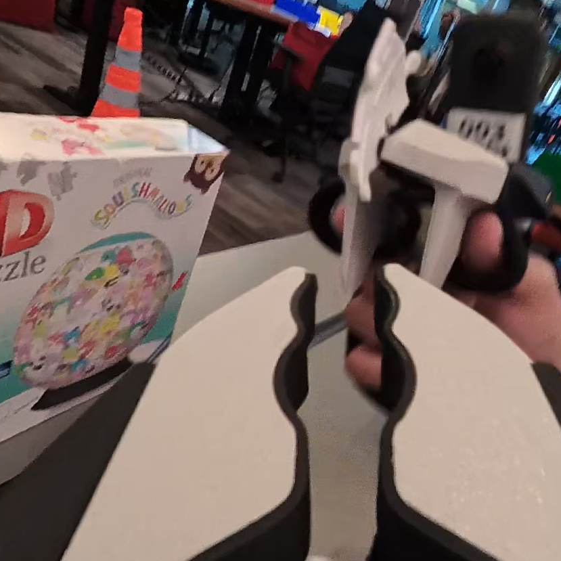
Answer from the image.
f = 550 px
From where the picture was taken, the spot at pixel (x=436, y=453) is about 0.074 m away.
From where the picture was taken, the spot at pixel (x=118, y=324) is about 0.388 m away.
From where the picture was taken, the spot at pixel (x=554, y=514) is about 0.063 m away.
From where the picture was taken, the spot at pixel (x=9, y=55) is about 3.357 m away.
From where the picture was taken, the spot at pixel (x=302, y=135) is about 4.014 m away.
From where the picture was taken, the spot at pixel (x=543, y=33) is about 0.250 m away.
